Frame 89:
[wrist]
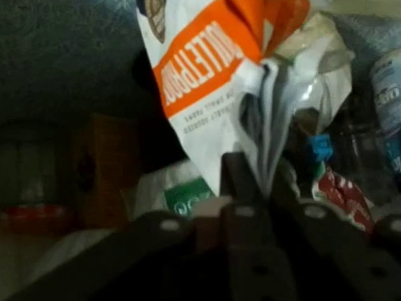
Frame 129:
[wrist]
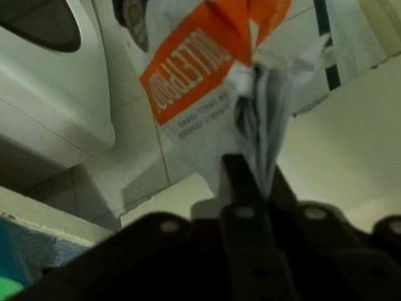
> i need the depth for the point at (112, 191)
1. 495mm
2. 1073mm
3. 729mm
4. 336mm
1
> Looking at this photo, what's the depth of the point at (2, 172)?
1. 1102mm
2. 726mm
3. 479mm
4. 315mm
3
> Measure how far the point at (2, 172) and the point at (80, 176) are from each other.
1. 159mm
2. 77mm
2
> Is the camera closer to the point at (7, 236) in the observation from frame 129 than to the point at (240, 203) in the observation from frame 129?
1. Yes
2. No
2
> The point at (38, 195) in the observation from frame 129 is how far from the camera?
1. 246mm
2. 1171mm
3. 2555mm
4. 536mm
4
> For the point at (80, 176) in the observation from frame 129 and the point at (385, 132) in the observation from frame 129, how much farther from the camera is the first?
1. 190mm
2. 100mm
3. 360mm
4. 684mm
1
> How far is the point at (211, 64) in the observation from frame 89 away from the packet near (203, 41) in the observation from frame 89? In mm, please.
8mm.
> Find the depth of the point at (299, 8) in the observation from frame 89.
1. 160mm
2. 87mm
1
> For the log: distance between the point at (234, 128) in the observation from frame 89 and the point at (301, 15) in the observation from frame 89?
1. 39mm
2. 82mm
1
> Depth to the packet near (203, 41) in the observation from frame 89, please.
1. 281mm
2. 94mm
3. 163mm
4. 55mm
3
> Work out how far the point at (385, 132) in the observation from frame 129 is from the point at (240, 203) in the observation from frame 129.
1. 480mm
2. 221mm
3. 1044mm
2
